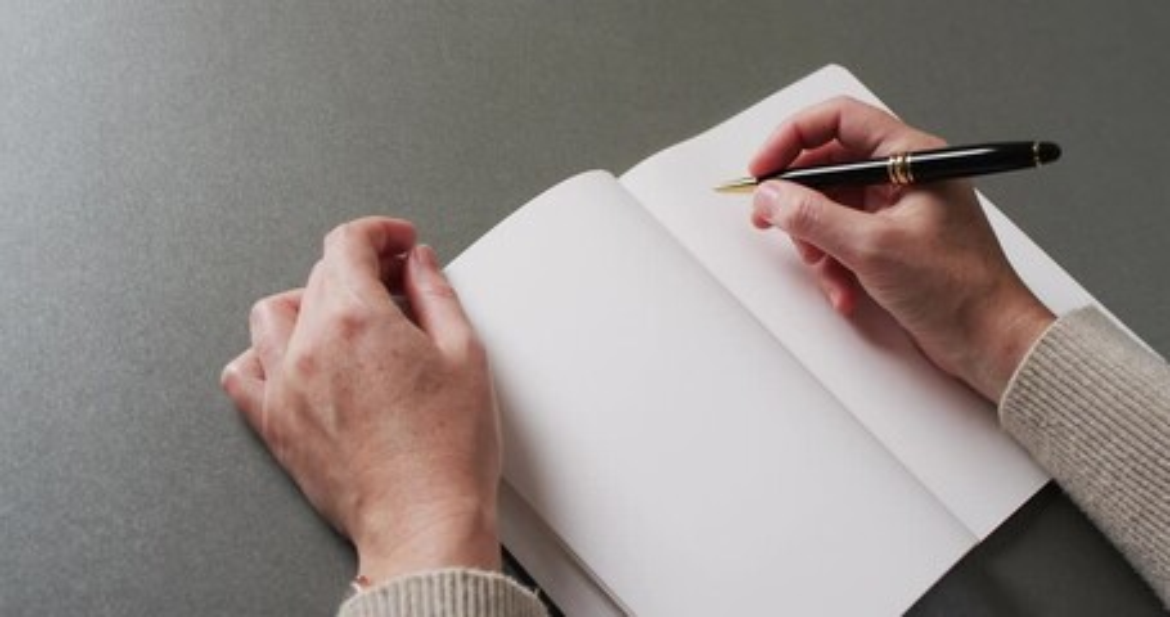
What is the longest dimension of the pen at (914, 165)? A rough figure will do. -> Approx. 0.13 meters
